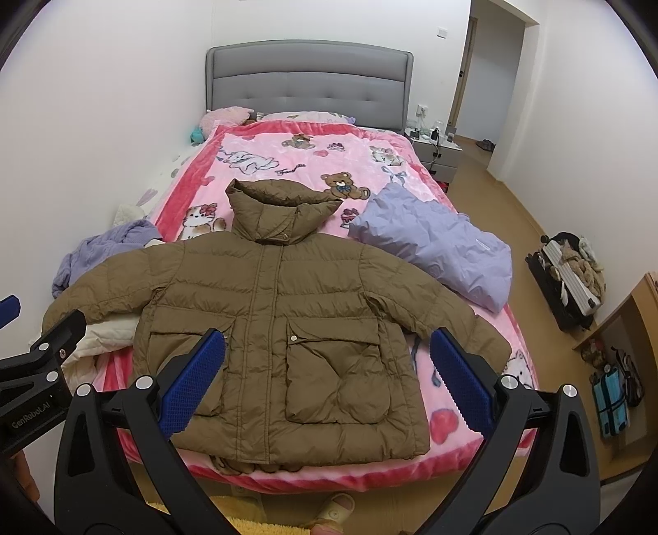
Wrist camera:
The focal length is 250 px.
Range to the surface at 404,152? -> 61.7 inches
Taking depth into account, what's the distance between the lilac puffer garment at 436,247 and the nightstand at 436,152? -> 69.2 inches
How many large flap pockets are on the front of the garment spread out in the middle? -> It has two large flap pockets.
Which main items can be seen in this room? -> There is a bed with a grey headboard, a pink patterned blanket, an olive-brown puffer jacket, lilac fabric items, a nightstand and an open bag on the floor.
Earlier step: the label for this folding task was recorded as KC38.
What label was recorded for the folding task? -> The recorded label was KC38.
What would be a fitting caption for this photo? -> Brown puffer jacket laid out on a bed
